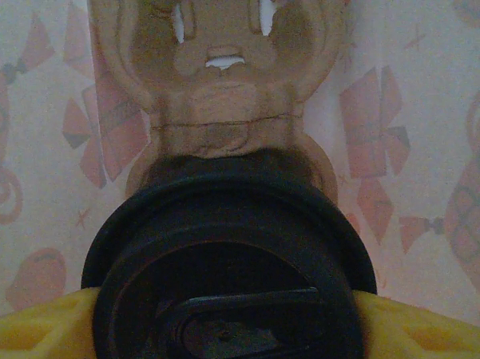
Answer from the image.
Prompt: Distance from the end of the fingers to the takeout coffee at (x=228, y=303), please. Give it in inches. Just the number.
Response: 0.4

